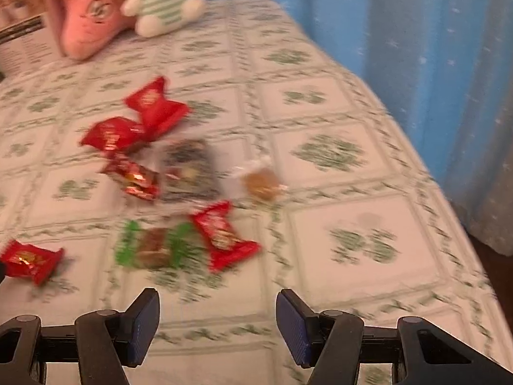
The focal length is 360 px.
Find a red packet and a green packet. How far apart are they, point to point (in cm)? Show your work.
Red packet: pixel (224, 235), depth ~ 20.5 cm
Green packet: pixel (156, 246), depth ~ 20.7 cm
Offset in the image plane ~ 4.0 cm
Depth offset = 20.7 - 20.5 = 0.2 cm
Straight-line distance = sqrt(offset in the image plane**2 + depth offset**2) = sqrt(4.0**2 + 0.2**2) = 4.0 cm
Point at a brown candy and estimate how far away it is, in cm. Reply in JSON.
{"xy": [262, 183], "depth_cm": 23.6}
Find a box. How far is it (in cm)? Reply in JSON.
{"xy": [17, 17], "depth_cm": 49.0}
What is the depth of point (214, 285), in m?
0.200
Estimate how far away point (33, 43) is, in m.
0.528
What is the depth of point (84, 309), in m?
0.201
